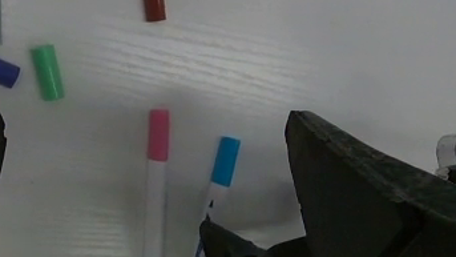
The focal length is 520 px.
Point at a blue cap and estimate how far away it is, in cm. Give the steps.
Location: (230, 145)
Endpoints: (220, 183), (231, 137)
Span in the image = √((231 − 220)² + (183 − 137)²) = 47 px
True span ≈ 3.1 cm
Distance from the camera = focal length × true span ÷ span in the image = 520 × 3.1 ÷ 47 = 34.3 cm
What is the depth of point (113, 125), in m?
0.31
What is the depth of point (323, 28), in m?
0.36
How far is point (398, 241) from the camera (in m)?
0.08
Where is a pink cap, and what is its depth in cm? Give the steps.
Location: (158, 116)
Endpoints: (157, 160), (160, 110)
Span in the image = √((160 − 157)² + (160 − 110)²) = 50 px
True span ≈ 3.0 cm
Distance from the camera = focal length × true span ÷ span in the image = 520 × 3.0 ÷ 50 = 31.2 cm
